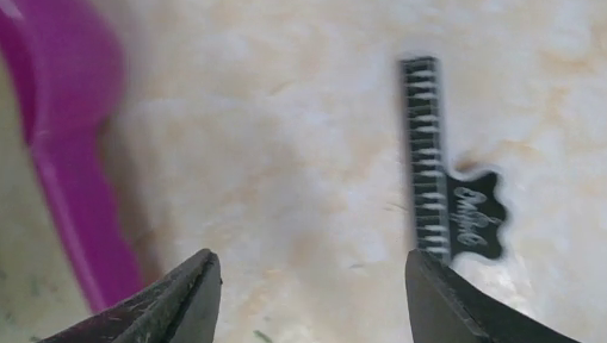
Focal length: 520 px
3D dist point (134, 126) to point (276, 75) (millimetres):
71
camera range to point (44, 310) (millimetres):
253
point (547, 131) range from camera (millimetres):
240
